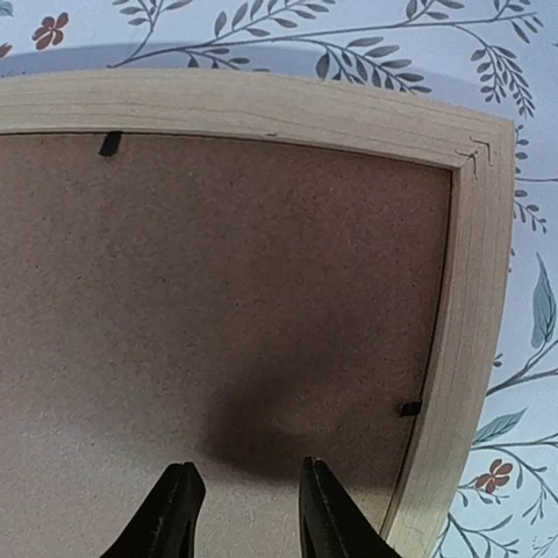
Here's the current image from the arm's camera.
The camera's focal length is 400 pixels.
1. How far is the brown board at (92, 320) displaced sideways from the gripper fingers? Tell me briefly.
Close to 1.7 in left.
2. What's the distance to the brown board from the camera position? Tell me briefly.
4.1 in from the camera.
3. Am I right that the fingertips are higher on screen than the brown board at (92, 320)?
No.
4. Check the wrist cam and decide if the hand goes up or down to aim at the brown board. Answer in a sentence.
Go up.
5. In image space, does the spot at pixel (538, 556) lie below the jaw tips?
Yes.
